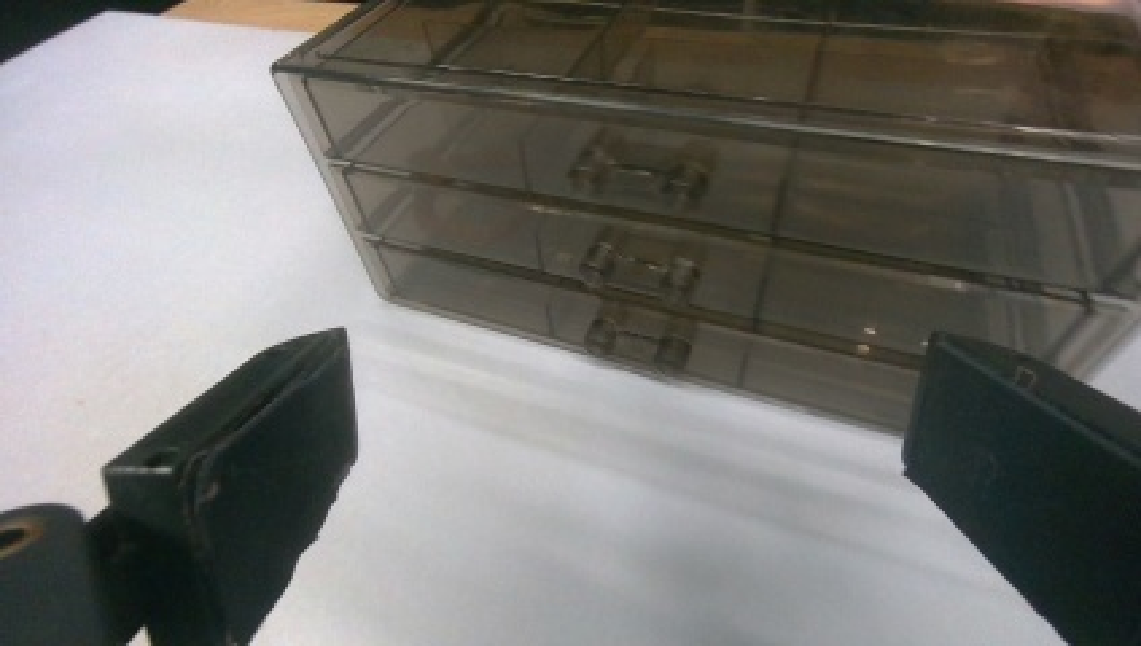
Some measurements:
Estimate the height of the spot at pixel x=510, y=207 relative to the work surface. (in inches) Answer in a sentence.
It's 2.6 inches up.
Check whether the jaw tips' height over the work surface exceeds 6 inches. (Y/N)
N
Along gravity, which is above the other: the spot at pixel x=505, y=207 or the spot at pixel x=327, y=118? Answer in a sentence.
It's the spot at pixel x=327, y=118.
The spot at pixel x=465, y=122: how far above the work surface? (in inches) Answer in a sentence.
It's 3.6 inches up.
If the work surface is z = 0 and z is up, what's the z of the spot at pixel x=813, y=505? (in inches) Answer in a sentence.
Its height is 0.0 inches.
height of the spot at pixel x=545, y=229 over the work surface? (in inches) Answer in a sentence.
It's 2.3 inches up.
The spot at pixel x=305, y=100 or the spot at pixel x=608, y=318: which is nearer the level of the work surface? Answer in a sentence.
The spot at pixel x=608, y=318 is lower.
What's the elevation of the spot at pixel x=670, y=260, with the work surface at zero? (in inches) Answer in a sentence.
Its height is 2.2 inches.
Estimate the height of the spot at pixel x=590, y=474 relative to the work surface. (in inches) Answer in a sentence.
It's 0.0 inches up.
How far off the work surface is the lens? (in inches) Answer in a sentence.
The camera is at 7.0 inches.
